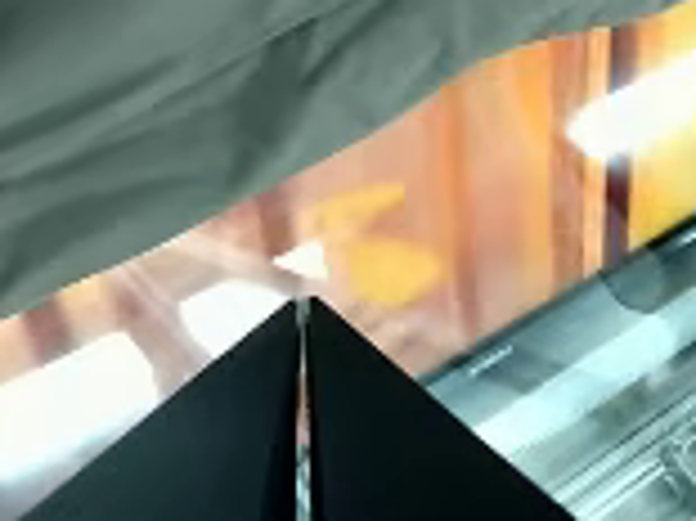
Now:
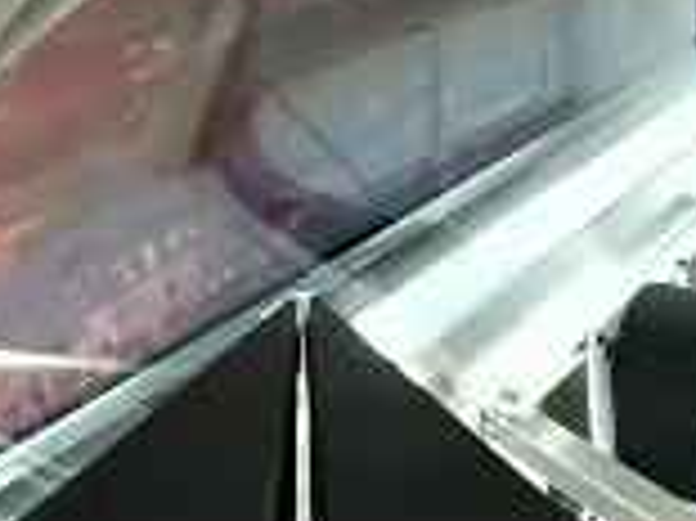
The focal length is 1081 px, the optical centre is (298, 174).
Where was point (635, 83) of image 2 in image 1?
out of view
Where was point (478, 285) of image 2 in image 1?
[681, 334]
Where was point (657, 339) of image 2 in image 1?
out of view
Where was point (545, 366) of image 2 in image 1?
out of view
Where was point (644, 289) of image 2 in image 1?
out of view
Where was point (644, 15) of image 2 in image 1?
out of view
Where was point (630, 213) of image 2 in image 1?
out of view
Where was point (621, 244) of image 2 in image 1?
out of view
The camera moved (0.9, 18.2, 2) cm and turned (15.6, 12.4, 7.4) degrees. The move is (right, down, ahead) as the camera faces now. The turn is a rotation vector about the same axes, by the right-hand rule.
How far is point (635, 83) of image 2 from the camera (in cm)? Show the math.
Match in image 1: out of view, so can't triangulate
Estimated depth ≈ 75.0 cm
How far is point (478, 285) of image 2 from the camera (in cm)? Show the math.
Match in image 1: (681, 334)
Lens distortion: small
Without the rotation = (681, 334) rotated by (-15.6, -12.4, -7.4) degrees = (487, 599)
Parallax in y = 599 − 285 = 314 px
Pixels from centre = 599 − 174 = 425 px
Depth = (focal length × move down − pixels from centre × move ahead) / parallax = (1081 × 18.2 − 425 × 2) / 314 = (19674.2 − 850) / 314 = 18824.2 / 314 = 59.9 cm
